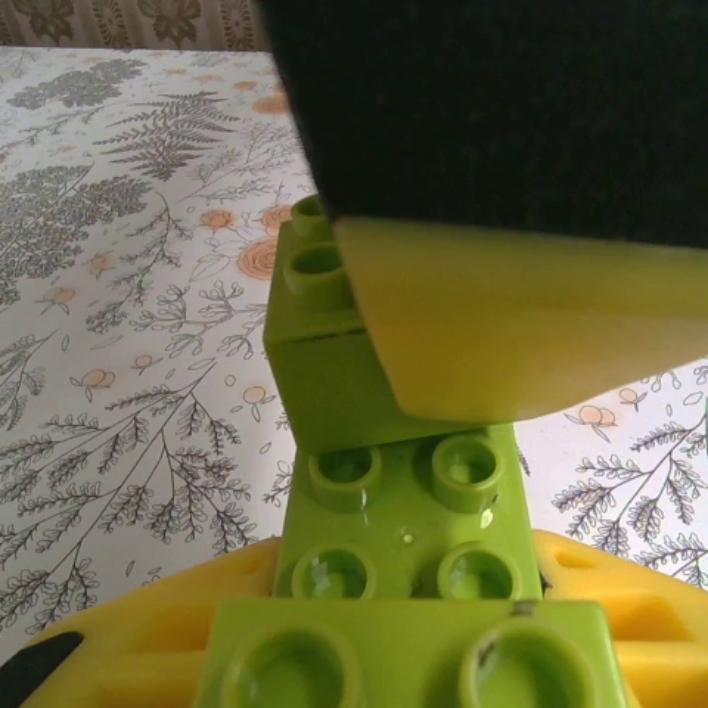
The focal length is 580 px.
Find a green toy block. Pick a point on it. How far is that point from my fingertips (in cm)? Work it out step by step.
Where the fingertips would meet: pixel (405, 565), depth ≈ 9.4 cm
Green toy block: pixel (276, 652), depth ≈ 5.1 cm
Forward = object depth - fingertip depth = 5.1 - 9.4 = -4.3 cm
Right of the fingertips ≈ -1.2 cm
Down from the fingertips ≈ -0.8 cm
Straight-line distance = sqrt(forward^2 + right^2 + down^2) = sqrt((-4.3)^2 + (-1.2)^2 + (-0.8)^2) = 4.5 cm
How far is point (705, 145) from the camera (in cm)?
3.1
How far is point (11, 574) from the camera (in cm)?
17.6
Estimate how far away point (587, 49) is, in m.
0.028
